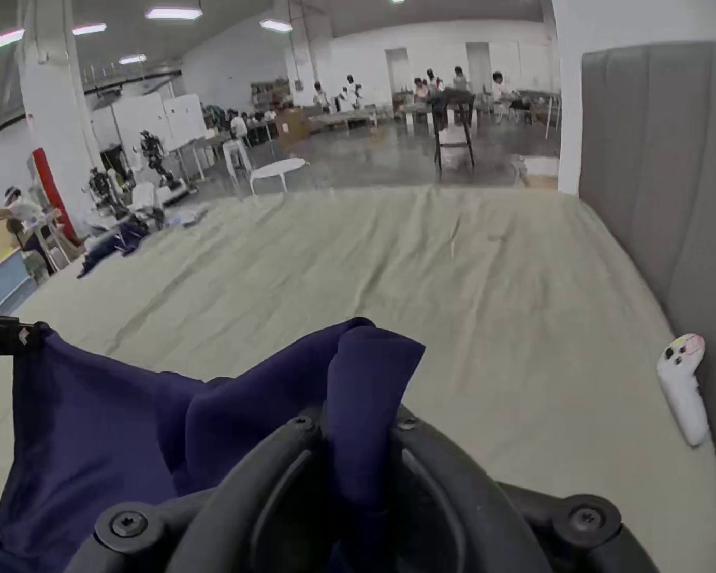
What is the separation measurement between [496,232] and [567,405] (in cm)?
39.5

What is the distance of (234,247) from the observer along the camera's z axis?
69.3cm

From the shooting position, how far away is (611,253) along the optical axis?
42.5cm

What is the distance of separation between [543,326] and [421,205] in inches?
18.63

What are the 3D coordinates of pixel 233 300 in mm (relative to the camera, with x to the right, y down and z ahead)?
(-223, 26, 500)

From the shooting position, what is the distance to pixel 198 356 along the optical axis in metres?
0.39

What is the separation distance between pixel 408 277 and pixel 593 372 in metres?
0.31

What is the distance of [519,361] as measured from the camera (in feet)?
1.00

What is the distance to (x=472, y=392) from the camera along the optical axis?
289 millimetres

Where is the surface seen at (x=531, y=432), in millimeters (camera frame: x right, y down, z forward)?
(171, 145, 235)

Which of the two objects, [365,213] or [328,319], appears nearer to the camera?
[328,319]

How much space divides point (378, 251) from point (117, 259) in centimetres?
95.2

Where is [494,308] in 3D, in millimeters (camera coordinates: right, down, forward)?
(190, 32, 383)

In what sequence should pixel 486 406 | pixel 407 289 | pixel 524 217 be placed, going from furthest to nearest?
pixel 524 217 → pixel 407 289 → pixel 486 406

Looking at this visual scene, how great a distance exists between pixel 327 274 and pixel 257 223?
0.41 metres

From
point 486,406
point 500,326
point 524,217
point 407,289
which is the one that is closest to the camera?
point 486,406

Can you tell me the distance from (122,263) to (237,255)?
540 mm

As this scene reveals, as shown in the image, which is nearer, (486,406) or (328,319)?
(486,406)

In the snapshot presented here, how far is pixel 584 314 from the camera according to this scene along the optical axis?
335 mm

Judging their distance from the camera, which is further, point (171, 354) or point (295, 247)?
point (295, 247)

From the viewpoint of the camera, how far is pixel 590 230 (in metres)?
0.50

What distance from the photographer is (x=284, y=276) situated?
0.54 meters

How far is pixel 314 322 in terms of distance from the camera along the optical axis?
420 mm
